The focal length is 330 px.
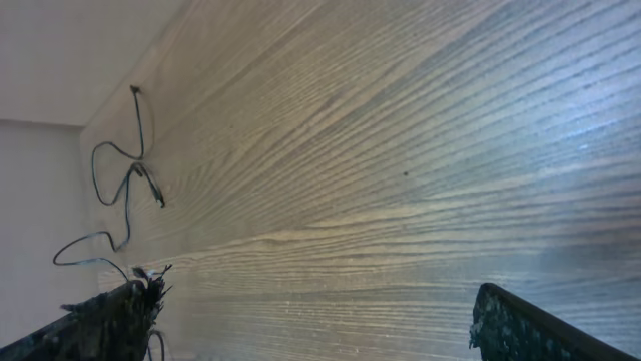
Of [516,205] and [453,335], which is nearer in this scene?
[516,205]

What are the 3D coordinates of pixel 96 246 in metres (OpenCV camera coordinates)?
(-0.565, 0.172, 0.823)

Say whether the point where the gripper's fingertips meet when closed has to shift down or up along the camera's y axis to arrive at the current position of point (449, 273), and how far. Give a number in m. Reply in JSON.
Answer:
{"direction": "down", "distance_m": 0.042}

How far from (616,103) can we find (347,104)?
0.198m

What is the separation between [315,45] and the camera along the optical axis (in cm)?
34.0

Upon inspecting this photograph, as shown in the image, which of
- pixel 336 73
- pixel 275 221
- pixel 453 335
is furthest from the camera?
pixel 275 221

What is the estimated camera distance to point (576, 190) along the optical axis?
208mm

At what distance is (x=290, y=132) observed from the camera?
36.9 centimetres

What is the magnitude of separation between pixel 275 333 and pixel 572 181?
0.347 meters

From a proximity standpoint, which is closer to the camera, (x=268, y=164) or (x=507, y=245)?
(x=507, y=245)

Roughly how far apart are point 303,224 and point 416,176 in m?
0.141

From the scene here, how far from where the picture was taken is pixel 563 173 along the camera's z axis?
0.212 m

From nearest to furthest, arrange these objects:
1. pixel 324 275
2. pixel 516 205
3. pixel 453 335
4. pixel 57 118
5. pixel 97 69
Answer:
pixel 516 205
pixel 453 335
pixel 324 275
pixel 97 69
pixel 57 118

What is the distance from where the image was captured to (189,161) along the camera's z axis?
20.19 inches

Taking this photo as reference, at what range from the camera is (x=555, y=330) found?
6.6 cm

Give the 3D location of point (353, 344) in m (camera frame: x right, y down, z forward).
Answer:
(0.035, 0.167, 0.327)

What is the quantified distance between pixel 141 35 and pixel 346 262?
520 mm

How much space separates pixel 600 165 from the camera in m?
0.200

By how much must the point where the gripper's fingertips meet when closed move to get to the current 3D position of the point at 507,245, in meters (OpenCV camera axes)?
(0.138, 0.013, 0.141)

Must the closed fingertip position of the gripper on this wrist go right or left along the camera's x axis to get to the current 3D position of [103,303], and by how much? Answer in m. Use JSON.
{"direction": "left", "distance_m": 0.049}

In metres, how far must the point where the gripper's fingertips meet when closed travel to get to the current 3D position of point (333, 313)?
0.270

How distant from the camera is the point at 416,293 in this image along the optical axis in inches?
11.10

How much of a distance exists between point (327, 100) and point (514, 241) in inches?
8.21

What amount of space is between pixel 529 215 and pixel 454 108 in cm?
9.5

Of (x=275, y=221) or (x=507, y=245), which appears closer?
(x=507, y=245)

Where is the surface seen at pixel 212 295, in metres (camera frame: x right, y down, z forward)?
(-0.158, 0.175, 0.488)

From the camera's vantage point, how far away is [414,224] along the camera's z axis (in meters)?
0.280
